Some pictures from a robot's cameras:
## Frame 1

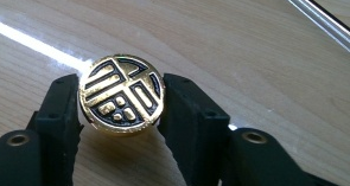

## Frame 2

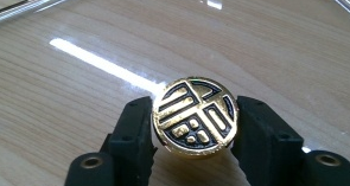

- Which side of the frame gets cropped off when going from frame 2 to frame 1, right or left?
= left
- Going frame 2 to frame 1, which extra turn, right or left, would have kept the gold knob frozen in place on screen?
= left
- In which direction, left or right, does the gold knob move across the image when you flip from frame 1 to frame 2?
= right
